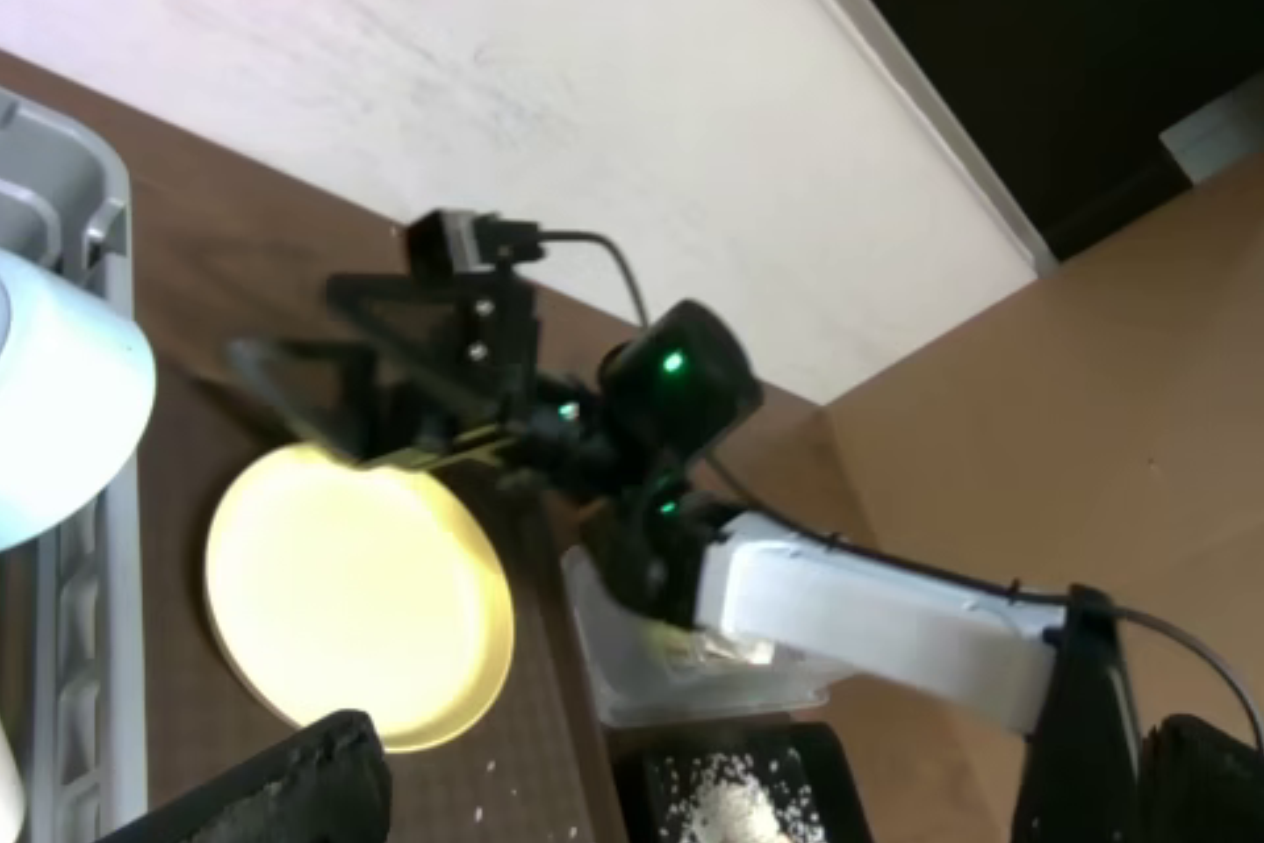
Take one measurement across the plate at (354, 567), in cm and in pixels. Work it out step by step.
True size ≈ 17.7 cm
Edges: (205, 562), (512, 639)
Apparent size = √((512 − 205)² + (639 − 562)²) = 317 px
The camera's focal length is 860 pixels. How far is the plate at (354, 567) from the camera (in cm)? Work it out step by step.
Distance from the camera = focal length × true size ÷ apparent size = 860 × 17.7 ÷ 317 = 48.0 cm
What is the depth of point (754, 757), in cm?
70.2
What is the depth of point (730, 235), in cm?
84.6
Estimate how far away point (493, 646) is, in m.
0.533
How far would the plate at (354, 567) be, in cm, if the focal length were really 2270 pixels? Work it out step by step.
Distance from the camera = focal length × true size ÷ apparent size = 2270 × 17.7 ÷ 317 = 126.7 cm
